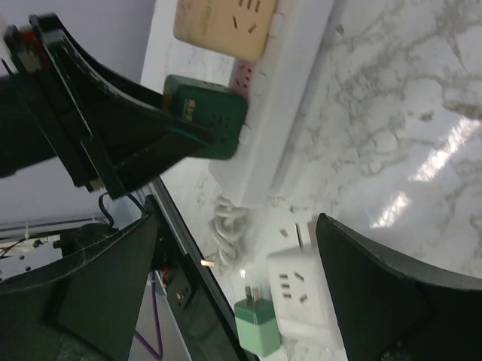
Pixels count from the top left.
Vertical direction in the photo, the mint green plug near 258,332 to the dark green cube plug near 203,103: up.
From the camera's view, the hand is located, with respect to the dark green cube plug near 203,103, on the right.
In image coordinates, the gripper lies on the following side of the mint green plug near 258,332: left.
